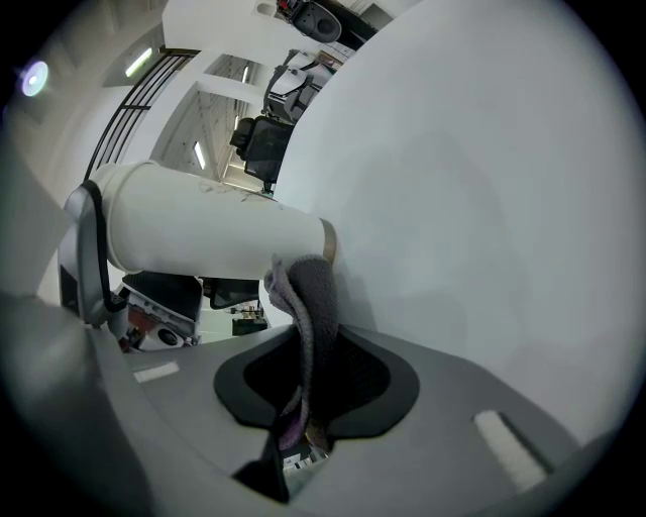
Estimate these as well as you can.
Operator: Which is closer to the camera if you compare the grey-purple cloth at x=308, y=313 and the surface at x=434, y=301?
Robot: I'd say the surface at x=434, y=301.
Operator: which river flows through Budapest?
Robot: the Danube
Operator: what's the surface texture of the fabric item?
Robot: soft and fuzzy, like terry or microfiber
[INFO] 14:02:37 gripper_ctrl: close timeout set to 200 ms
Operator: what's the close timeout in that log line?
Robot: 200 ms
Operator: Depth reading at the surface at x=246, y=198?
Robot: It's about 10.7 cm away.
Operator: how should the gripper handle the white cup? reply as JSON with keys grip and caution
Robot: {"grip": "light pinch around the side wall", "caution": "looks like thin paper, so don't squeeze hard or it may crush"}
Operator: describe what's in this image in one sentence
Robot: A fisheye wrist-camera view of a gripper at a white tabletop with a grey-purple cloth at its jaws, a white paper cup beside it, and an office with chairs in the background.
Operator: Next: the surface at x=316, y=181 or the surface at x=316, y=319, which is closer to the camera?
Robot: Should be the surface at x=316, y=319.
